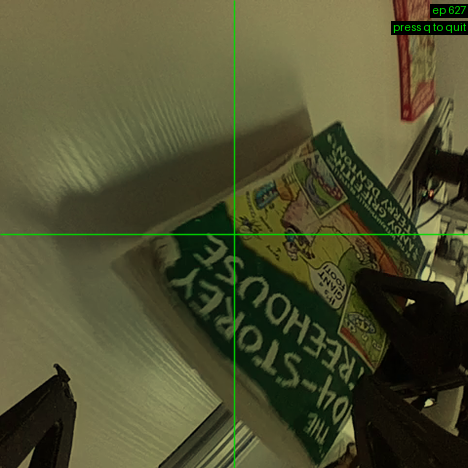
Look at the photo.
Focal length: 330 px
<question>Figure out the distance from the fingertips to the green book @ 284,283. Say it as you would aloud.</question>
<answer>three inches</answer>
